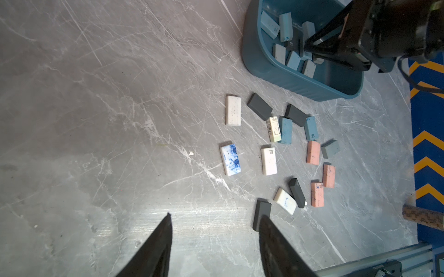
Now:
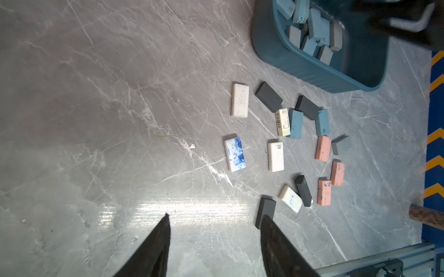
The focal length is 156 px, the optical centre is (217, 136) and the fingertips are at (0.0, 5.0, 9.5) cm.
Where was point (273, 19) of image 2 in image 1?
[258, 40]
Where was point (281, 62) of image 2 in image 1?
[269, 76]
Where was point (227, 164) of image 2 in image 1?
[223, 169]
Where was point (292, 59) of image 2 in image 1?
[278, 73]
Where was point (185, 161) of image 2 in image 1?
[184, 167]
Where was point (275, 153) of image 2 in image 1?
[268, 158]
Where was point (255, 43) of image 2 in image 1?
[245, 60]
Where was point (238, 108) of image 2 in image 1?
[232, 117]
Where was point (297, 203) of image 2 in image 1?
[292, 205]
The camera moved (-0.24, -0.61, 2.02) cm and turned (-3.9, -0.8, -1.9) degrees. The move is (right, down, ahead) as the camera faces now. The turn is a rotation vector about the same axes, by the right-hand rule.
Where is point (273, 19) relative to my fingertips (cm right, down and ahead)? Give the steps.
In image 1: (258, 40)
Lens distortion: small
Without the rotation = (258, 40) rotated by (3.9, 0.8, 1.9) degrees = (266, 26)
Disparity in x = 266 - 273 = -7 px, too small to triangulate
Depth ≈ 18.2 cm
Right of the camera ≈ 6.6 cm
Down from the camera ≈ -12.8 cm
Offset = (right, down, depth) - fingertips = (6.6, -12.8, 18.2) - (0.0, 5.0, 9.5) = (6.6, -17.8, 8.7) cm
Would closing now pinch that exact spot? no
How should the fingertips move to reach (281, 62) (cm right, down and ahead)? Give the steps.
In image 1: (269, 76)
Lens distortion: small
Without the rotation = (269, 76) rotated by (3.9, 0.8, 1.9) degrees = (275, 65)
Disparity in x = 275 - 281 = -6 px, too small to triangulate
Depth ≈ 23.3 cm
Right of the camera ≈ 9.7 cm
Down from the camera ≈ -10.3 cm
Offset = (right, down, depth) - fingertips = (9.7, -10.3, 23.3) - (0.0, 5.0, 9.5) = (9.7, -15.3, 13.8) cm
Would closing now pinch that exact spot? no
